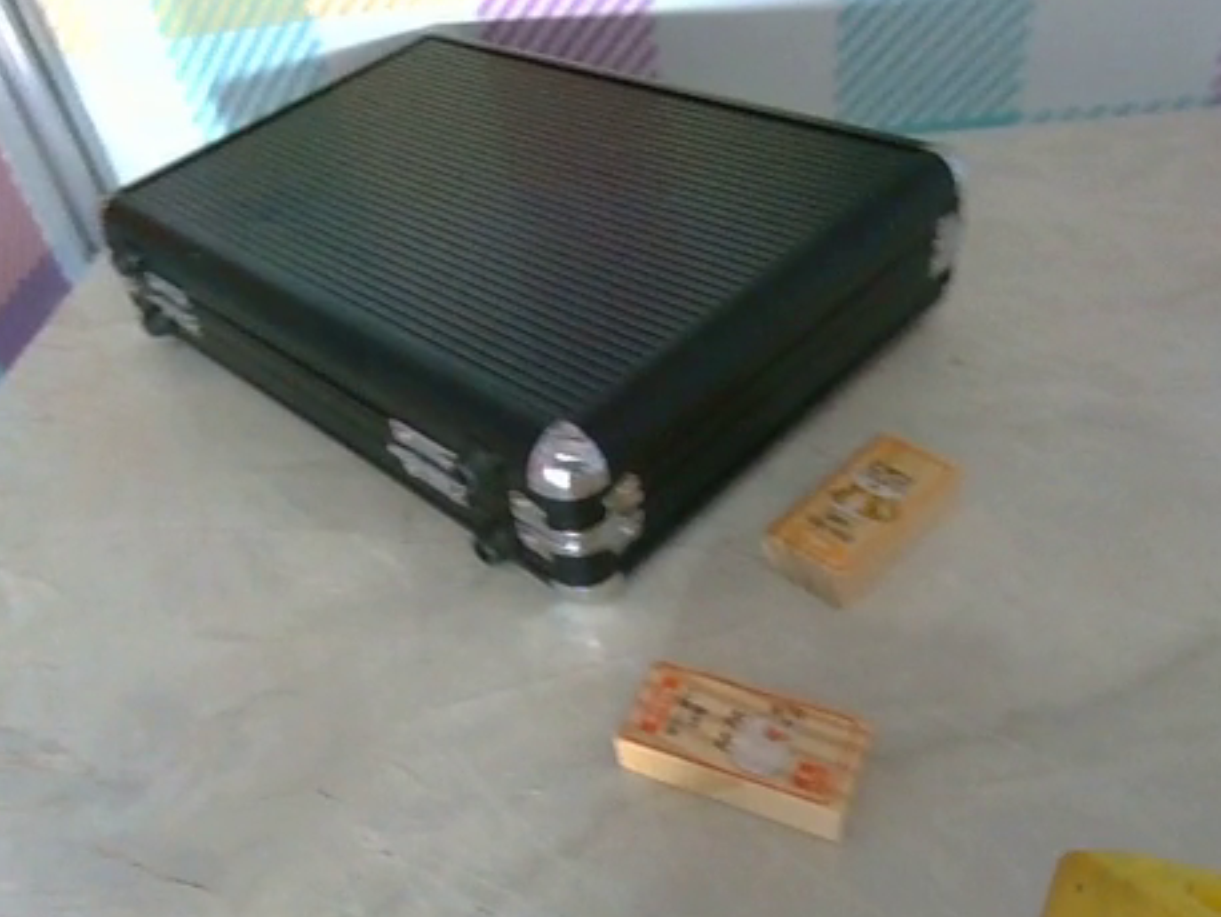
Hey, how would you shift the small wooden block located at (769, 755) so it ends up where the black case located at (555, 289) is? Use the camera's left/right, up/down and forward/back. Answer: Left 5.0 centimetres / up 13.3 centimetres / forward 7.4 centimetres.
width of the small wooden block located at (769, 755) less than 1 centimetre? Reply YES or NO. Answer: NO.
